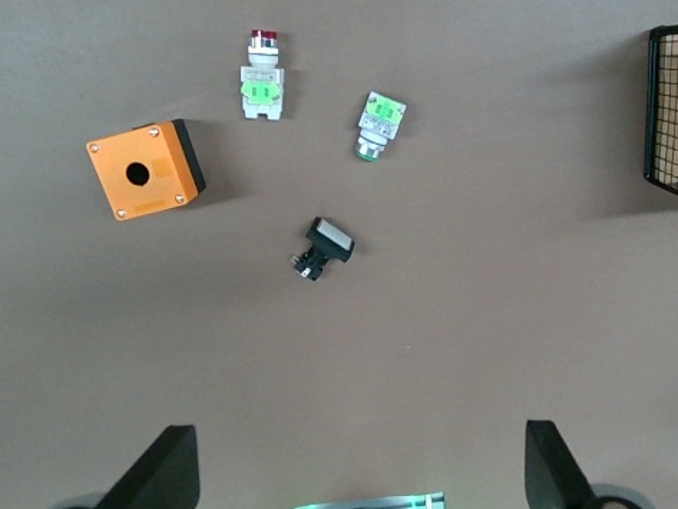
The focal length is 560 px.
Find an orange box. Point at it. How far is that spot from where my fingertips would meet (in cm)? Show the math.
Where the fingertips would meet: pixel (365, 435), depth ~ 16.4 cm
Orange box: pixel (148, 169), depth ~ 51.3 cm
Ahead = object depth - fingertip depth = 51.3 - 16.4 = 34.9 cm
Right of the fingertips ~ -22.3 cm
Down from the fingertips ~ -11.4 cm
Total distance = sqrt(ahead**2 + right**2 + down**2) = sqrt(34.9**2 + (-22.3)**2 + (-11.4)**2) = 43.0 cm
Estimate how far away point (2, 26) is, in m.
0.528
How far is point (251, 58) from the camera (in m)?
0.523
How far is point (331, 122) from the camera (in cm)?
56.8
